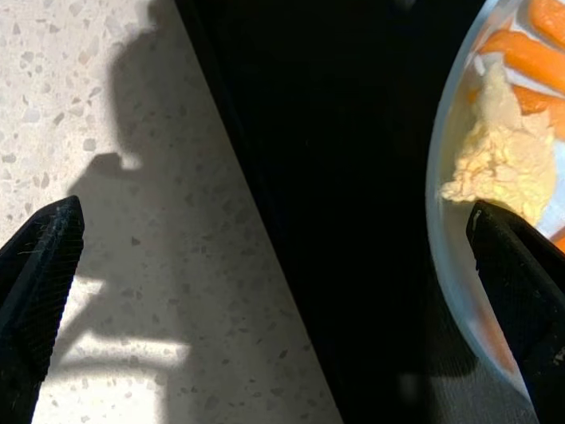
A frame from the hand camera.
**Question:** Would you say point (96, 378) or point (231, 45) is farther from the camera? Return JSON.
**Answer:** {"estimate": "point (96, 378)"}

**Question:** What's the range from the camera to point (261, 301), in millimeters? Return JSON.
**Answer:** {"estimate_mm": 164}

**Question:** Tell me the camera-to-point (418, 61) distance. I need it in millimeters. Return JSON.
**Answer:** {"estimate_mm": 147}

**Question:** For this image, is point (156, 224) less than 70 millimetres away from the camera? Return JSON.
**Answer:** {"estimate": false}

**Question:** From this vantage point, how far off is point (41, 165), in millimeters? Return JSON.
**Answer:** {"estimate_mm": 162}

